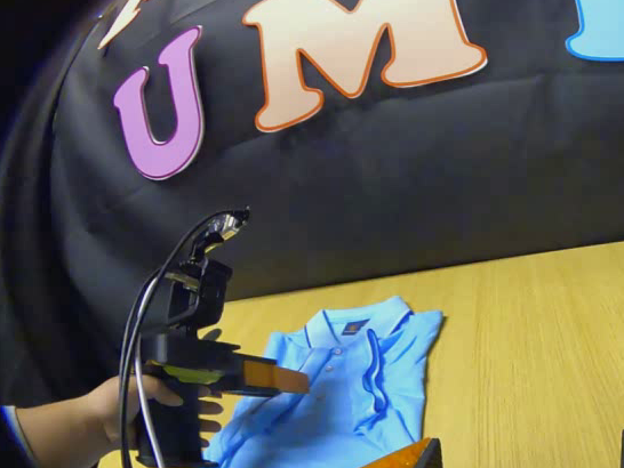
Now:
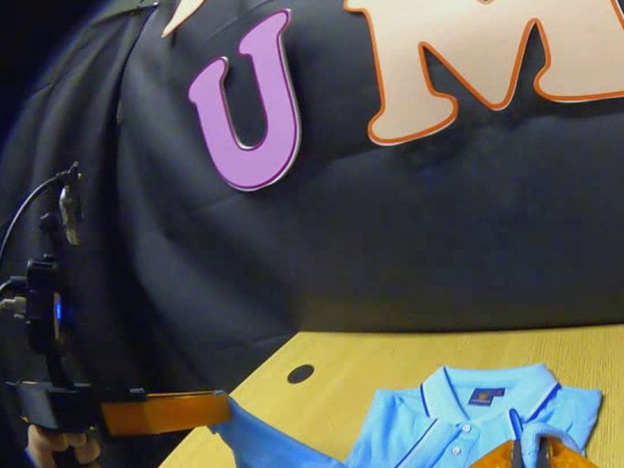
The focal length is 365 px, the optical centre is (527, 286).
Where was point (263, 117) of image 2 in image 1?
[174, 116]
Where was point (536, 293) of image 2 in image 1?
[393, 243]
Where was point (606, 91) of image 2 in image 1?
[438, 75]
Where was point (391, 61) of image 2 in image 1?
[274, 64]
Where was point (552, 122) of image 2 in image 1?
[397, 103]
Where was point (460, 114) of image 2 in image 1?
[324, 103]
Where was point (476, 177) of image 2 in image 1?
[337, 152]
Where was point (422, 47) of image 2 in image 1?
[298, 52]
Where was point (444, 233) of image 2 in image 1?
[316, 199]
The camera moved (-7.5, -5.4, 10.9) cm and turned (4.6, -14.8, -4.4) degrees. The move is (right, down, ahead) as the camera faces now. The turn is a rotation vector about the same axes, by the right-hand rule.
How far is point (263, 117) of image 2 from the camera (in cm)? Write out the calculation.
Match in image 1: (174, 116)
Lens distortion: too large to triangulate
Depth by eye ~ 35.5 cm
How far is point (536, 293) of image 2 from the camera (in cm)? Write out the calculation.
Match in image 1: (393, 243)
Lens distortion: too large to triangulate
Depth by eye ~ 49.4 cm
